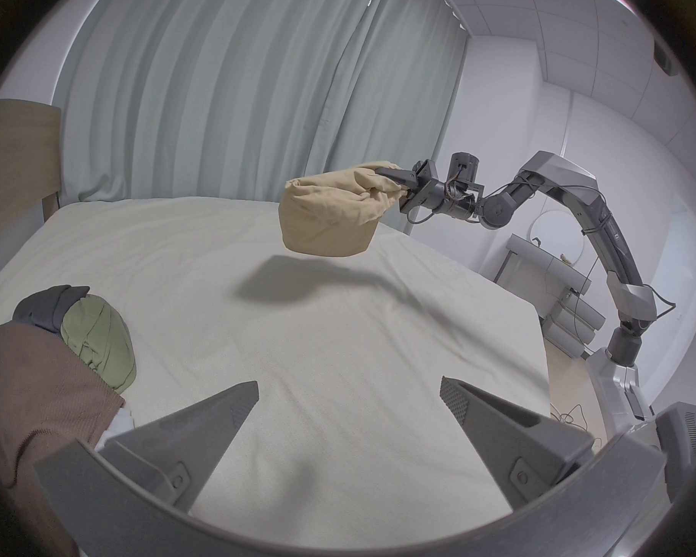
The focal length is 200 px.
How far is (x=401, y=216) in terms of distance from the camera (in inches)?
80.25

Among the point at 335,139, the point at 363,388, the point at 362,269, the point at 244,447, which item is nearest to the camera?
the point at 244,447

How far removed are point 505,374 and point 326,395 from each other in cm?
36.7

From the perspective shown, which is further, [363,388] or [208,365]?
[363,388]

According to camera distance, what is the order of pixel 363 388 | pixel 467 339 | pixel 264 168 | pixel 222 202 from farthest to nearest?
1. pixel 264 168
2. pixel 222 202
3. pixel 467 339
4. pixel 363 388

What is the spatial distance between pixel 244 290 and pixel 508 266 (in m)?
2.558

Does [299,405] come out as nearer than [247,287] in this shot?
Yes

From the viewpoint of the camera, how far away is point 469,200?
34.3 centimetres

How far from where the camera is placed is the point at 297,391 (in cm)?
20.2

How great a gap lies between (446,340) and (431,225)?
77.69 inches

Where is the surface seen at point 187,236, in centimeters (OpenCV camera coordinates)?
(-42.6, -11.6, 43.2)

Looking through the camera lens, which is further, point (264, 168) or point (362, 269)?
point (264, 168)

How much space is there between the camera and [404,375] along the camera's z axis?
0.267 m

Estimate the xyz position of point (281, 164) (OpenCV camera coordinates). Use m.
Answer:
(-0.402, -0.694, 1.075)

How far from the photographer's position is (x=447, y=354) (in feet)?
1.080

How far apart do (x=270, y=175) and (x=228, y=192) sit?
275 mm

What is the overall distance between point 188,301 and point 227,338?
103mm

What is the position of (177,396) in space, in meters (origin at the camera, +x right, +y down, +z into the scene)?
(-0.176, 0.120, 0.143)

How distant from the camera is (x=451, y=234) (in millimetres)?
2015

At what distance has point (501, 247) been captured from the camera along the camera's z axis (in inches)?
75.25

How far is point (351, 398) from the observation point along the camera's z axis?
0.215 meters

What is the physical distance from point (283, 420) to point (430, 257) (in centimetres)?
92.9

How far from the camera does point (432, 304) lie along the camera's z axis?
475 mm
